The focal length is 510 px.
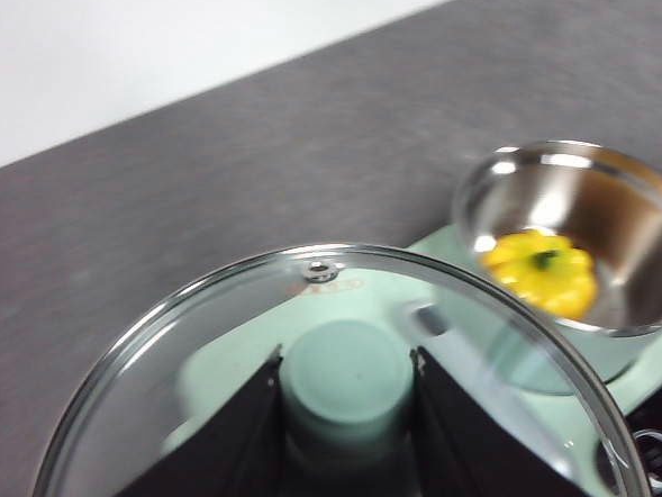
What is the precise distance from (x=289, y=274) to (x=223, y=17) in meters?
0.51

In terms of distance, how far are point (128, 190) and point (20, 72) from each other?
15.2cm

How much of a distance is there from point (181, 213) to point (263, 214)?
84 millimetres

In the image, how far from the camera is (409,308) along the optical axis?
17.6cm

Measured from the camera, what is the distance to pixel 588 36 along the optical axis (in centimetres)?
69.8

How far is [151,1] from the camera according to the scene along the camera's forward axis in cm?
54.1

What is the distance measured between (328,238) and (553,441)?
1.204ft

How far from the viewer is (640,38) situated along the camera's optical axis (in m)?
0.69

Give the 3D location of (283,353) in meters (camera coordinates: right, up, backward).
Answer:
(-0.014, -0.032, -0.156)

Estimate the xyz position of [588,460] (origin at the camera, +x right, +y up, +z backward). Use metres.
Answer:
(0.073, -0.060, -0.143)

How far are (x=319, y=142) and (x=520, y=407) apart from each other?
0.47 metres

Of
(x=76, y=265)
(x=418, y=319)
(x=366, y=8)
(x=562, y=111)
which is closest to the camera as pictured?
(x=418, y=319)

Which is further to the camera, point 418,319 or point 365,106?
point 365,106

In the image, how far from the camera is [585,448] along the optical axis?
145 mm

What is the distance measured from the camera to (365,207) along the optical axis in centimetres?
52.6

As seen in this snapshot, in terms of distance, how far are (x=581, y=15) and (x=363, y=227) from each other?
0.51 m

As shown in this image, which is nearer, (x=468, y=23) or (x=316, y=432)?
(x=316, y=432)

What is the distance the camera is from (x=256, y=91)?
2.133 ft

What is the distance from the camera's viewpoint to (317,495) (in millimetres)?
110

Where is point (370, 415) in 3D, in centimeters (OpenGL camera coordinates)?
(0.8, -3.3, -10.0)

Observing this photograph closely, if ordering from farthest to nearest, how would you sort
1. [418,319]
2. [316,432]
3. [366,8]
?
[366,8], [418,319], [316,432]

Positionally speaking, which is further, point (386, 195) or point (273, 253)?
point (386, 195)

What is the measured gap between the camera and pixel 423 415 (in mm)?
93
